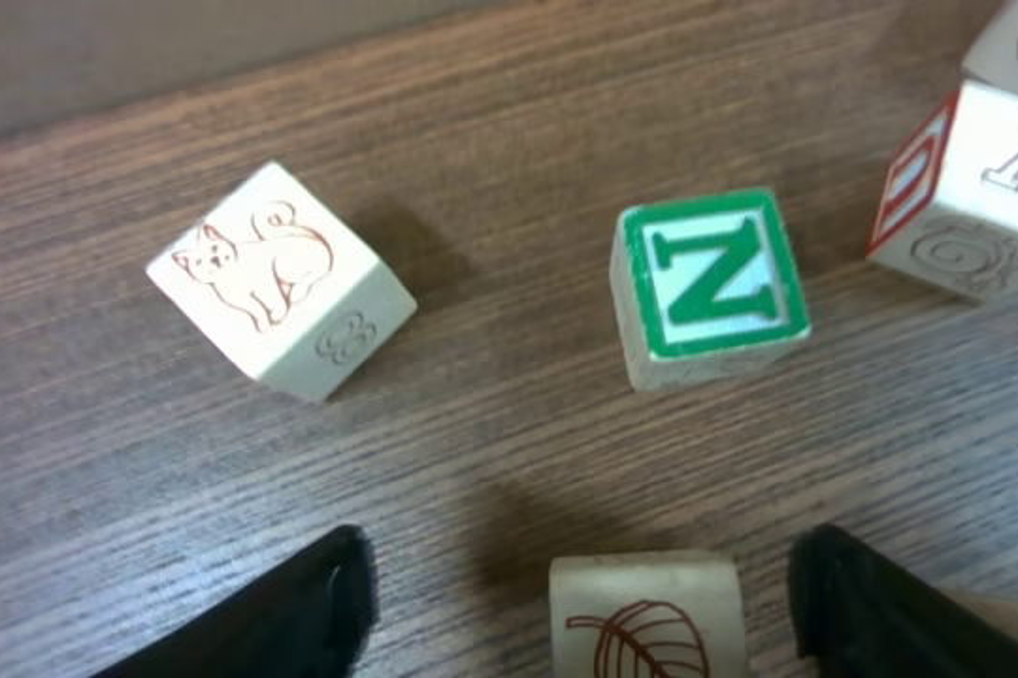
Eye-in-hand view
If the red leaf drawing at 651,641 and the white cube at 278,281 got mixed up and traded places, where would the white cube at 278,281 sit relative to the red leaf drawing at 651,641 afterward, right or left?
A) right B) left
A
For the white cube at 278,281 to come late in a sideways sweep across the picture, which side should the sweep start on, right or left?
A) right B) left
A
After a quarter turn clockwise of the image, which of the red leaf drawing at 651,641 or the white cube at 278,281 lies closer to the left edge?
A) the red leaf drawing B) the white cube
A
